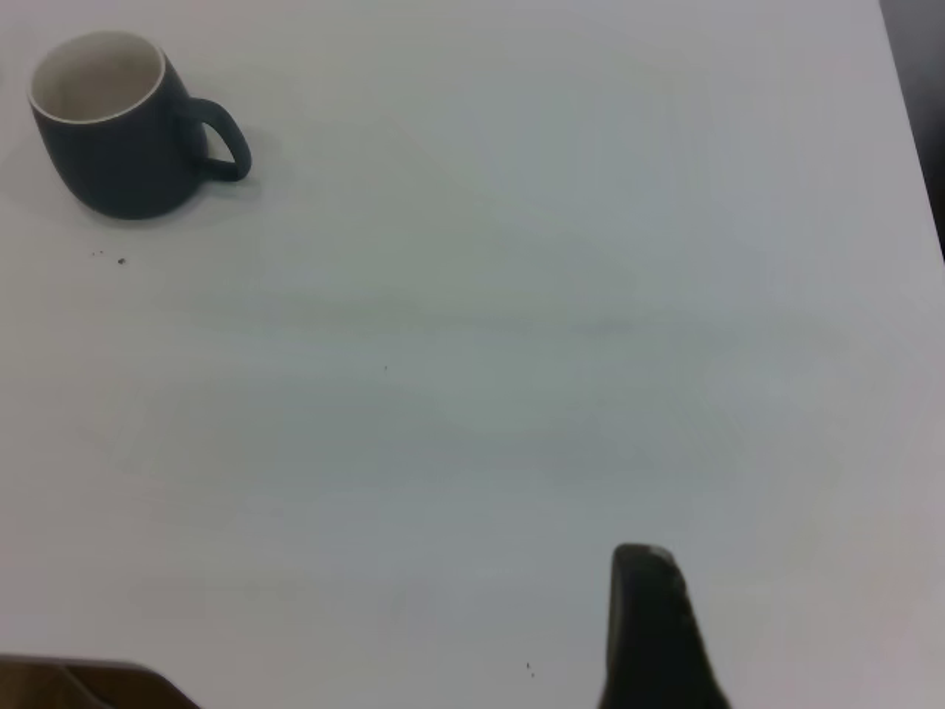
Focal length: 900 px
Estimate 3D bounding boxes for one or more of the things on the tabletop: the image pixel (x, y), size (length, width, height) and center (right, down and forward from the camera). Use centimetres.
dark blue mug: [114, 117]; [10.9, 7.5, 8.8]; [-20.5, -14.2, 56.9] cm

